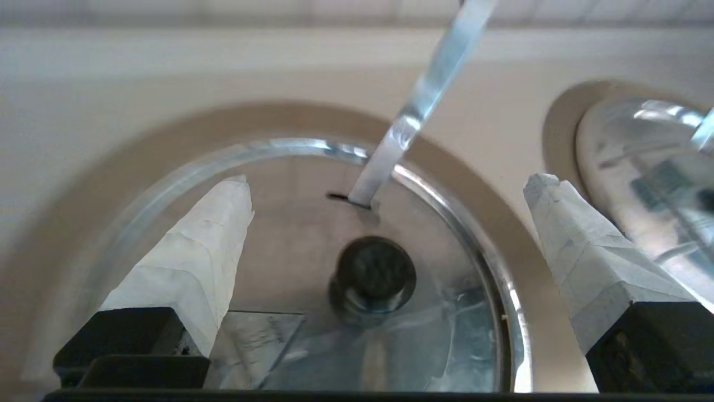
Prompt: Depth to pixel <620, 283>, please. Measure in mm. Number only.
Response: 79

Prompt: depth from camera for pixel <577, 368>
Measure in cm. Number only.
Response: 23.5

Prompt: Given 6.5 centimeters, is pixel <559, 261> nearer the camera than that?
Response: nope

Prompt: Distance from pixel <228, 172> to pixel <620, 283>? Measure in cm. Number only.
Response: 22.5

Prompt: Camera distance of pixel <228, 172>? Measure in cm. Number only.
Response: 24.6

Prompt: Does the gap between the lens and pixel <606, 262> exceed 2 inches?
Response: yep

